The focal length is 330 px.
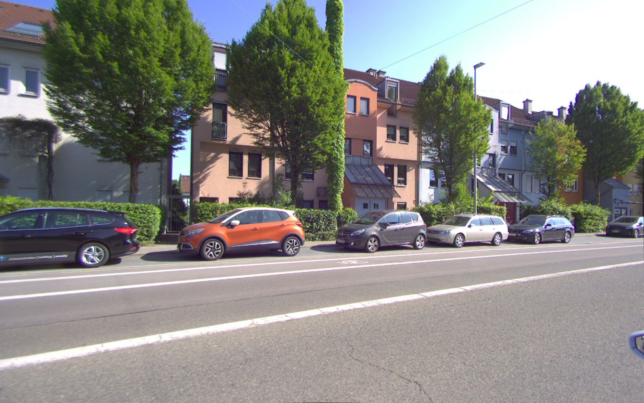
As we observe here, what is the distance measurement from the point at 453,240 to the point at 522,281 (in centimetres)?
868

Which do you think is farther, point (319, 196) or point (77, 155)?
point (319, 196)

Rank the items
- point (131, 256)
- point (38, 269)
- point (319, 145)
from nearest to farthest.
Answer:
point (38, 269) < point (131, 256) < point (319, 145)

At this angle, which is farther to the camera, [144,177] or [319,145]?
[144,177]

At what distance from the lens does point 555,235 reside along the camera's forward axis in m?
18.6

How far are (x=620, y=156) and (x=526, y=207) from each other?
9.88m

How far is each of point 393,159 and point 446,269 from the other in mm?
17263

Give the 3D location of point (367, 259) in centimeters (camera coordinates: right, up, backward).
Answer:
(129, -161, -993)

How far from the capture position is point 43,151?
1523 centimetres

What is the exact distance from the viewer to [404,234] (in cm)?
1362

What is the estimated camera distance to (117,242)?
28.8ft

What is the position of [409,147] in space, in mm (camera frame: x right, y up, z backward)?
(6340, 4018, -24665)

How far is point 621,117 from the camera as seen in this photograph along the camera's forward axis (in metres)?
27.5

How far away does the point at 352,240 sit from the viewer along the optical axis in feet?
40.7

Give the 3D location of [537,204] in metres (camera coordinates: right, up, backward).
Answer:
(16.25, -0.01, -25.19)

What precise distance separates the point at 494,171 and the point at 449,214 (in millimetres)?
10175

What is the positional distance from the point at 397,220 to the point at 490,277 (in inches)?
267

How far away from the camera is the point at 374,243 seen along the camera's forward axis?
12.8 metres

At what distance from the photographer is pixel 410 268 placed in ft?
26.5

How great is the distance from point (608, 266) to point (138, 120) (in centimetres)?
1609

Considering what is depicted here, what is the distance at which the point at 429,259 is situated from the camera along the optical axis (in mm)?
10018

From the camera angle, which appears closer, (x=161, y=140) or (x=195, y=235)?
(x=195, y=235)

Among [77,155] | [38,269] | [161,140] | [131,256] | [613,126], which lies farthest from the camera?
[613,126]
